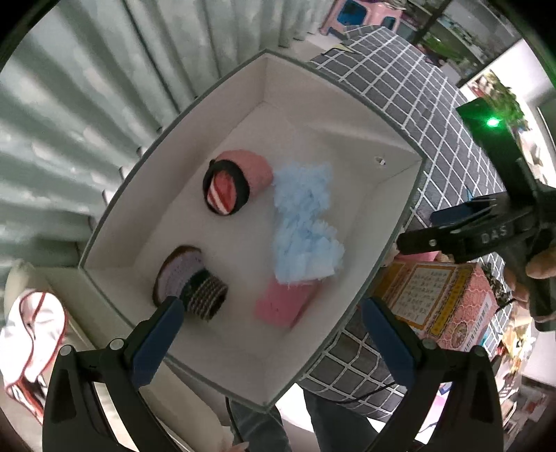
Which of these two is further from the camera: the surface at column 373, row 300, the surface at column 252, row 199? The surface at column 252, row 199.
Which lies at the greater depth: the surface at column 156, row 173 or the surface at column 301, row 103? The surface at column 301, row 103.
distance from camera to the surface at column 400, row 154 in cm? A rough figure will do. Around 18 cm.
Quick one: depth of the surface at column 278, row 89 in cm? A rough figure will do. Around 21 cm.
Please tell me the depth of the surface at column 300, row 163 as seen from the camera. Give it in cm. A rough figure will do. Around 24 cm.
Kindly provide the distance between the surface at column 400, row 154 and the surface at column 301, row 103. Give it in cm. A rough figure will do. Around 13 cm.
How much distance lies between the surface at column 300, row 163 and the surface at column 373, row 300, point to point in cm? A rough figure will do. Around 19 cm.
